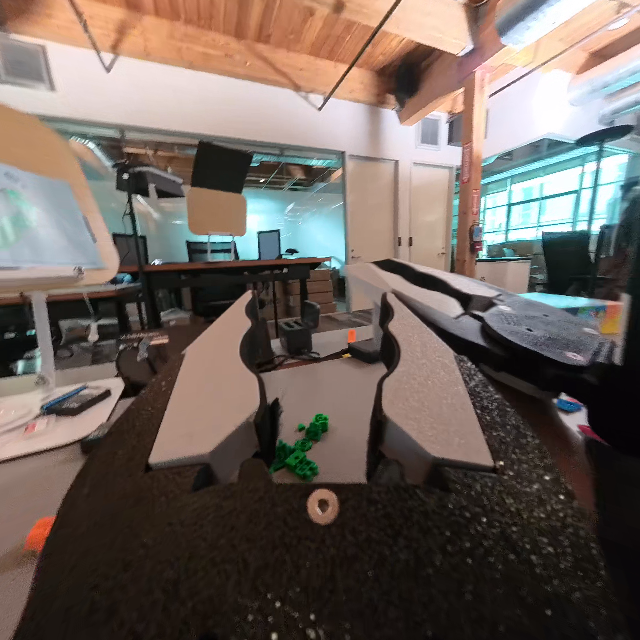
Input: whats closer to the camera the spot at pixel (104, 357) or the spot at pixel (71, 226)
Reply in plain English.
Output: The spot at pixel (71, 226) is nearer the lens.
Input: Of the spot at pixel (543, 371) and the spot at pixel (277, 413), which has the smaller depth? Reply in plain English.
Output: The spot at pixel (543, 371) sits closer.
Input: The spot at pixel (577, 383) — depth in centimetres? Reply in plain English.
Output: Somewhere near 11.7 cm.
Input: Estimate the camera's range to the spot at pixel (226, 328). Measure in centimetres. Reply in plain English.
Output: I'd say 10.3 cm.
